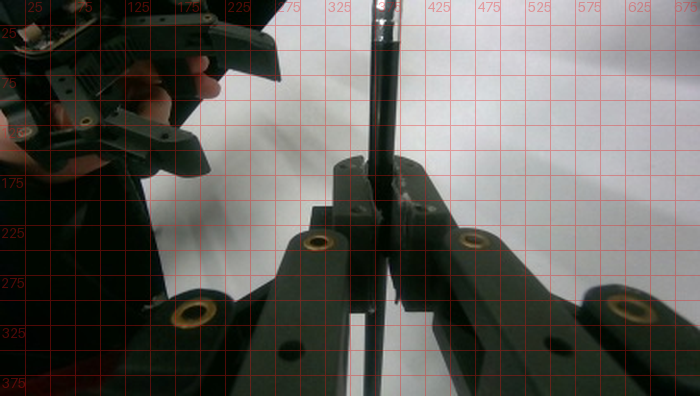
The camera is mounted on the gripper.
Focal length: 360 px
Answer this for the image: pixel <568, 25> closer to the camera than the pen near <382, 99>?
nope
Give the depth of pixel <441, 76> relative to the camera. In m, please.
Close to 0.214m.
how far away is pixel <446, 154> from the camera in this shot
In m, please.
Depth: 0.183m.
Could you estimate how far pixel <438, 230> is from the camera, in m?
The camera is 0.080m from pixel <438, 230>.
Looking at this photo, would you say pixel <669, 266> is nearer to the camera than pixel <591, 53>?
yep
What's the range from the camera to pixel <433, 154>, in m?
Depth: 0.189m.
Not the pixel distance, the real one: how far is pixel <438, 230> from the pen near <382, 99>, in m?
Approximately 0.036m.
